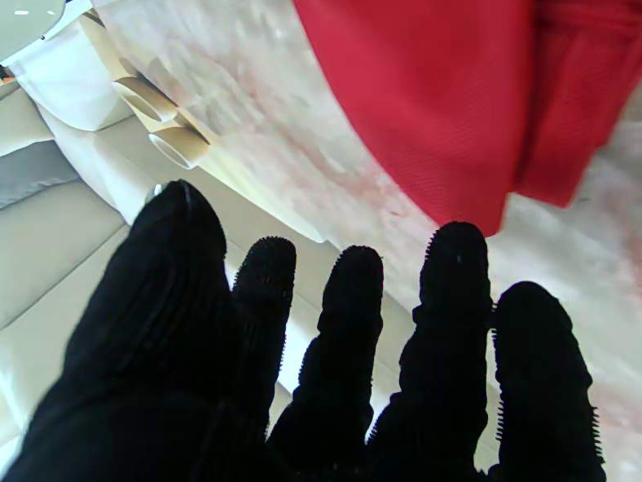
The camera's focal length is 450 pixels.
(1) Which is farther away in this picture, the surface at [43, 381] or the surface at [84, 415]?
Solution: surface at [43, 381]
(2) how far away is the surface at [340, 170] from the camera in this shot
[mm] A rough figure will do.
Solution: 361
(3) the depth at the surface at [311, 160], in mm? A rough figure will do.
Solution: 389
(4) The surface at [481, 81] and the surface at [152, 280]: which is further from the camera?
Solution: surface at [481, 81]
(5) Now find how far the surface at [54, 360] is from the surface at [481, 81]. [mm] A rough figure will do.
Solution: 484
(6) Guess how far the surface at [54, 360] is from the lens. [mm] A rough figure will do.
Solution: 456
